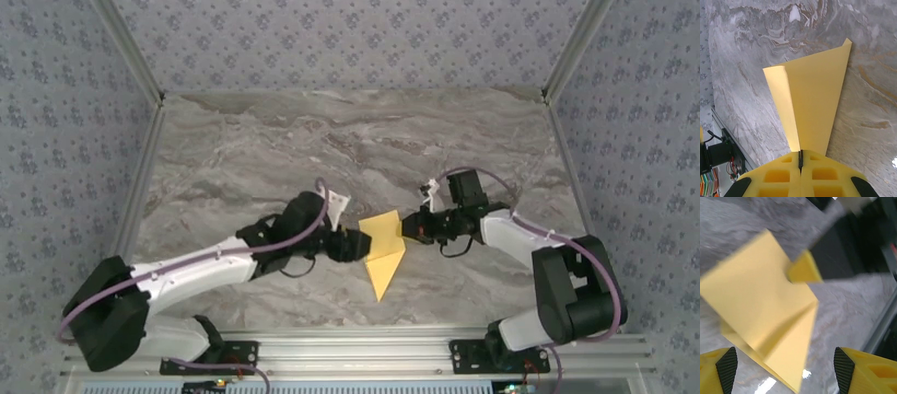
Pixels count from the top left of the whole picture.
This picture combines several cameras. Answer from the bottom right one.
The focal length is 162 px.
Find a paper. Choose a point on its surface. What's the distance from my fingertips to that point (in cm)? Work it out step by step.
Where the fingertips would meet: pixel (785, 356), depth ≈ 9.3 cm
Paper: pixel (761, 303), depth ≈ 16.9 cm
Forward = object depth − fingertip depth = 16.9 − 9.3 = 7.6 cm
Right of the fingertips ≈ -2.4 cm
Down from the fingertips ≈ -2.6 cm
Total distance = √(forward² + right² + down²) = √(7.6² + (-2.4)² + (-2.6)²) = 8.4 cm
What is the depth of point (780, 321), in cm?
17.9
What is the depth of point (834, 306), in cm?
31.0
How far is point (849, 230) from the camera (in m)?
0.156
